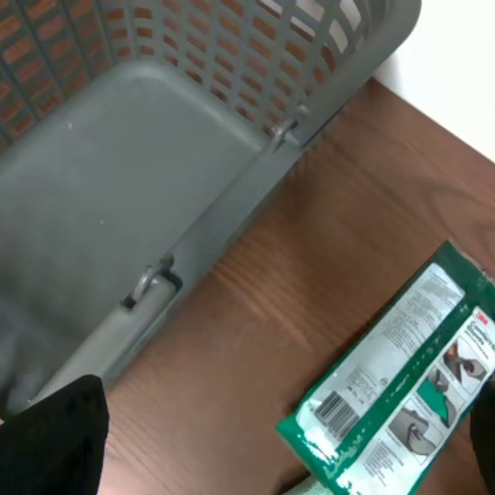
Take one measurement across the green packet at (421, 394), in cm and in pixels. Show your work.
True size ~ 13.2 cm
Edge pixels: (360, 339), (456, 425)
Apparent size = sqrt((456 - 360)**2 + (425 - 339)**2) = 129 px
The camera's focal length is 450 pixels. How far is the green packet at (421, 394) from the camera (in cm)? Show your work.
Depth = focal length * true size / apparent size = 450 * 13.2 / 129 = 46.0 cm
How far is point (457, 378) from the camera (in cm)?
47.2
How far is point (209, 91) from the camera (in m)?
0.515
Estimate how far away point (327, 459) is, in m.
0.404
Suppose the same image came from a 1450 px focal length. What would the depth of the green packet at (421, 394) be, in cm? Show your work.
Depth = focal length * true size / apparent size = 1450 * 13.2 / 129 = 148.4 cm
